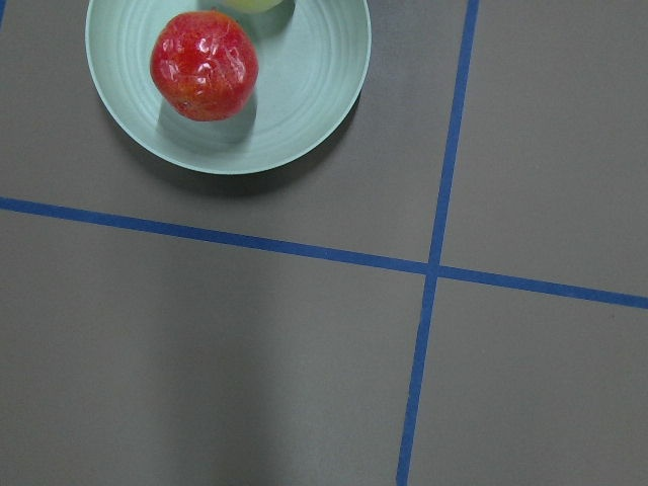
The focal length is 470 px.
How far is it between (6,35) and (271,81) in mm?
231

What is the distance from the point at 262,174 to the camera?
404 millimetres

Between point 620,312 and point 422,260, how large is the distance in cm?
18.3

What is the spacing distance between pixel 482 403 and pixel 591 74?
31.0cm

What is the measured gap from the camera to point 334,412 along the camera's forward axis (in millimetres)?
400

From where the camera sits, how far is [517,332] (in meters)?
0.409

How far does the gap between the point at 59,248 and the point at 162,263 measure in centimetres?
8.7

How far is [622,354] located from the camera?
0.412m

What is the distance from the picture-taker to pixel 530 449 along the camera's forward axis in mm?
406

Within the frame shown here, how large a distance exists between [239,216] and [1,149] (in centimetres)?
20.9

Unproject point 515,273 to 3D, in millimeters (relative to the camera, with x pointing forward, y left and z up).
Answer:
(411, -169, -29)

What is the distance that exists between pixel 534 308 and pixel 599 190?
0.398ft

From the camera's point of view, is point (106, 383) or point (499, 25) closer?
point (106, 383)

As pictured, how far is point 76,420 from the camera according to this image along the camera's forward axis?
391mm

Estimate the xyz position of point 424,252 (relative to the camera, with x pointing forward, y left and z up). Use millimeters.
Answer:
(408, -88, -10)

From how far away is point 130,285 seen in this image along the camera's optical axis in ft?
1.299

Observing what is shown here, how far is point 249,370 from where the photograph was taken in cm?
39.8

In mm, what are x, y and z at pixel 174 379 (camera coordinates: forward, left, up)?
(395, 127, -117)

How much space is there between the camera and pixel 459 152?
0.412 m
